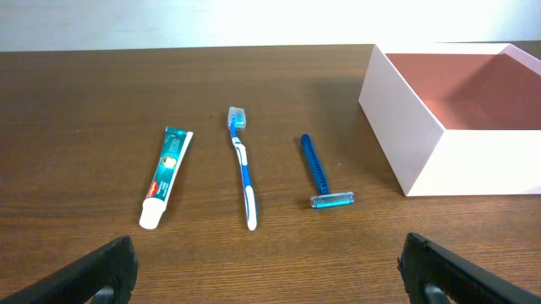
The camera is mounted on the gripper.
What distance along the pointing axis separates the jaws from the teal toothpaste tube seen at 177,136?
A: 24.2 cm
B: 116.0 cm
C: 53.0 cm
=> A: 24.2 cm
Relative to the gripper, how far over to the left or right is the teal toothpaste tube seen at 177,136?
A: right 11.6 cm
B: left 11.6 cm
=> B: left 11.6 cm
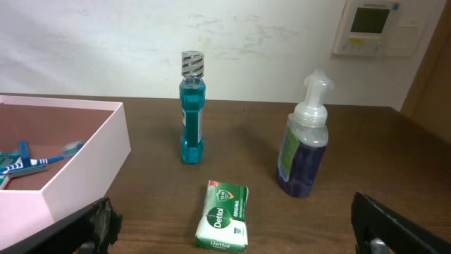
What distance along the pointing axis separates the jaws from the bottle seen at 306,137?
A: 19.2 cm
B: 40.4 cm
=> A: 19.2 cm
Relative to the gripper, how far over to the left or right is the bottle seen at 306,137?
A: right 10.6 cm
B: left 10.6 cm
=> A: right 10.6 cm
